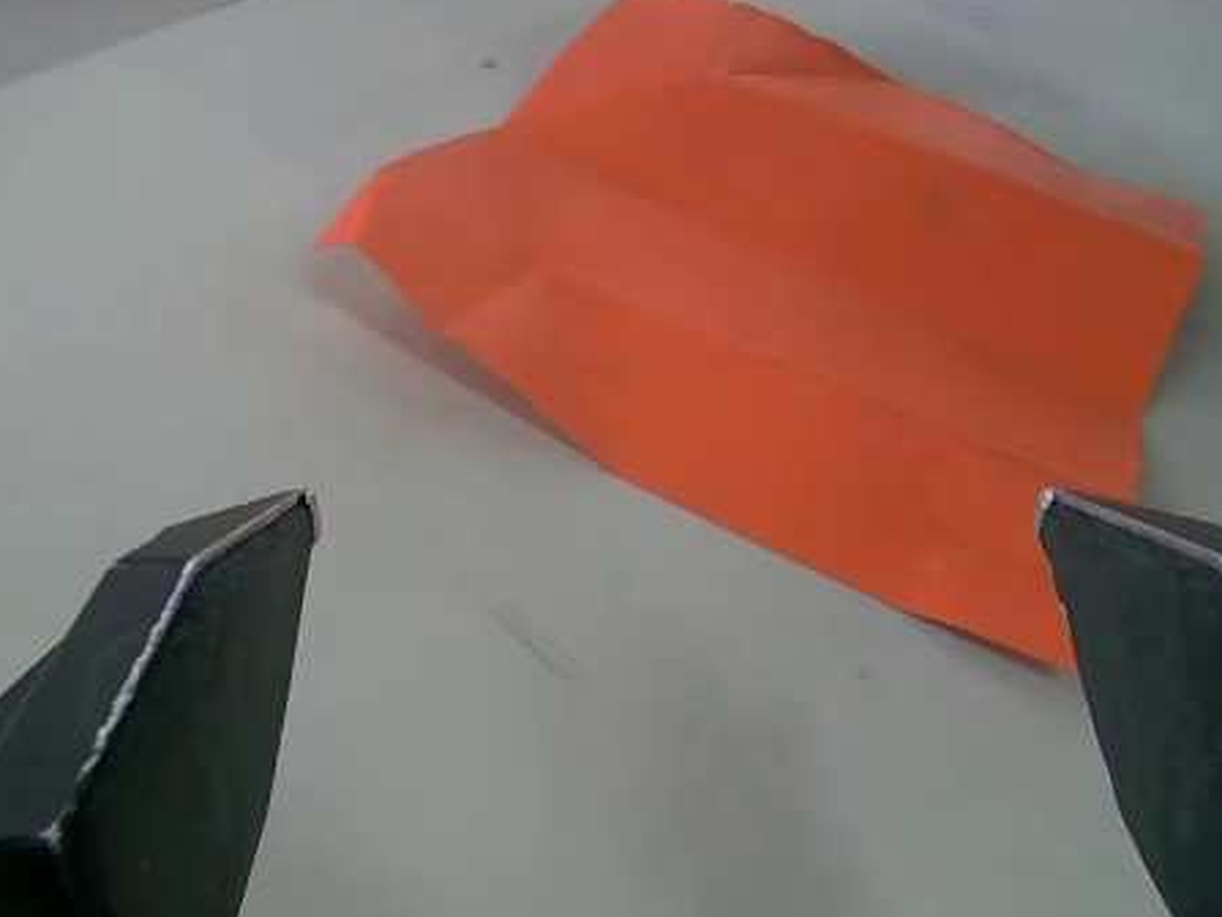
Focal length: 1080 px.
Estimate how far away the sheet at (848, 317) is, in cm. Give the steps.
Actual size ≈ 15.0 cm
Edges: (458, 137), (1139, 452)
Size in the image = √((1139 - 458)² + (452 - 137)²) = 750 px
Depth = focal length · actual size / size in the image = 1080 · 15.0 / 750 = 21.6 cm
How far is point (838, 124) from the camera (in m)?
0.236
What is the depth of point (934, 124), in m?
0.245
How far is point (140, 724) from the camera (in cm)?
6.4
